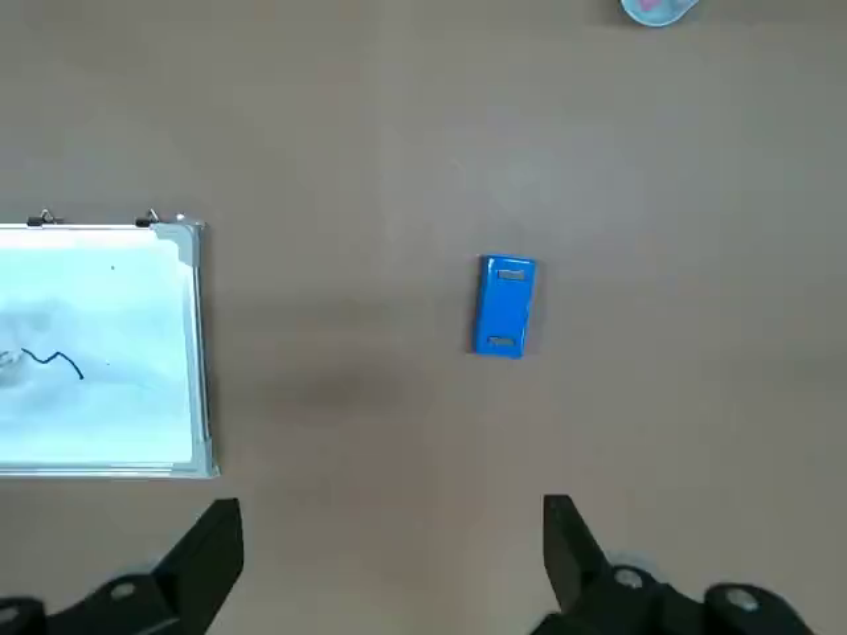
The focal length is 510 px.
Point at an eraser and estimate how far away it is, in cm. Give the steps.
Position in the image: (506, 307)
Edges: (497, 356), (509, 256)
Size in the image = sqrt((509 - 497)**2 + (356 - 256)**2) = 101 px
Real size ~ 10.9 cm
Depth = focal length * real size / size in the image = 510 * 10.9 / 101 = 55.0 cm
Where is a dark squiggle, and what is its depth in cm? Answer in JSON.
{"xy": [50, 359], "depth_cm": 58.5}
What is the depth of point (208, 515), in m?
0.13
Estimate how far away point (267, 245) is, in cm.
57.3
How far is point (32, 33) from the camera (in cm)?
53.8
